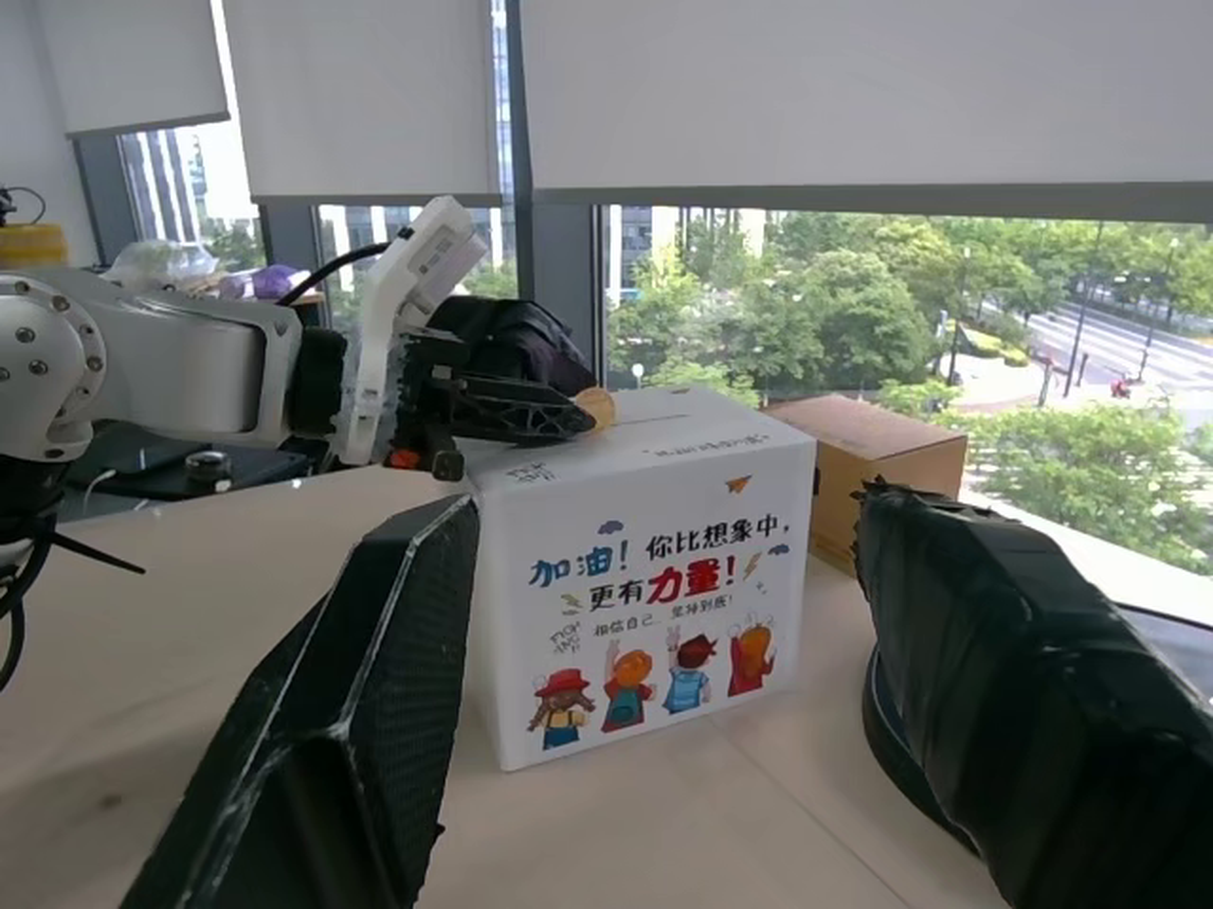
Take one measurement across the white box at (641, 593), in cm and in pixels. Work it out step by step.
Real span ≈ 18.7 cm
Edge pixels: (639, 391), (643, 731)
Span in pixels = √((643 - 639)² + (731 - 391)²) = 340 px
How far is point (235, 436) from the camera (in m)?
0.30
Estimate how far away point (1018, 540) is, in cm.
7.5
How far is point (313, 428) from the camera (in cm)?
31.7
